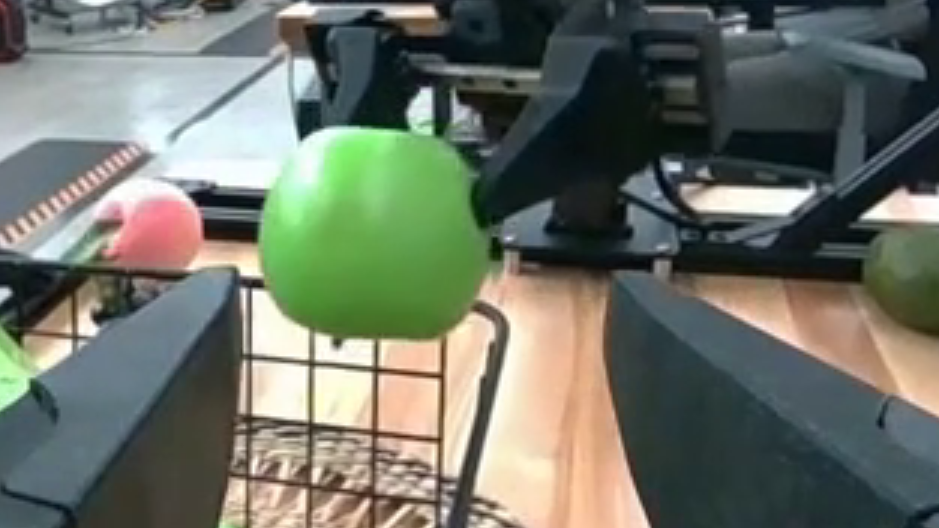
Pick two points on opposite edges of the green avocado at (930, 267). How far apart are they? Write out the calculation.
Physical size ≈ 6.8 cm
Opposite edges: (930, 229), (930, 334)
Apparent size = 334 - 229 = 105 px
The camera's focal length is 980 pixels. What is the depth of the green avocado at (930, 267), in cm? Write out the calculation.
Depth = focal length × physical size / apparent size = 980 × 6.8 / 105 = 63.5 cm
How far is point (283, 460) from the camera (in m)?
0.513
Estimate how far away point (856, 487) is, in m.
0.062
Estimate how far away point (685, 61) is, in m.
0.376
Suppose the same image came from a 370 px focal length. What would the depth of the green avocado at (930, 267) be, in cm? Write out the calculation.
Depth = focal length × physical size / apparent size = 370 × 6.8 / 105 = 24.0 cm
